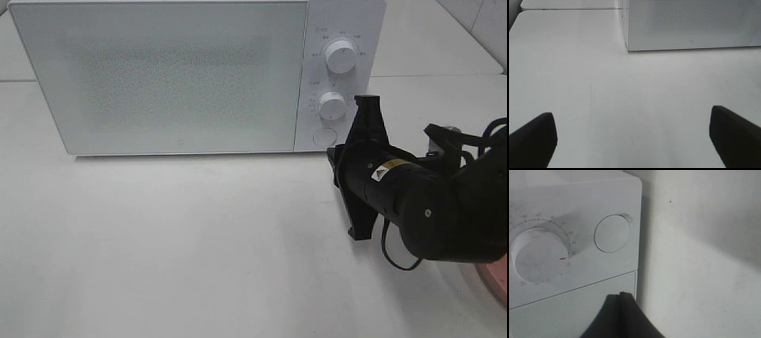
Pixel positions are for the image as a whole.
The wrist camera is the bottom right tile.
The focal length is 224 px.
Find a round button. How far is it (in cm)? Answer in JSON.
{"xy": [612, 232], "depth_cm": 19.2}
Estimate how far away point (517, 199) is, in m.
0.15
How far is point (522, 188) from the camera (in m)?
0.15
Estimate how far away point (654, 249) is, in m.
0.22
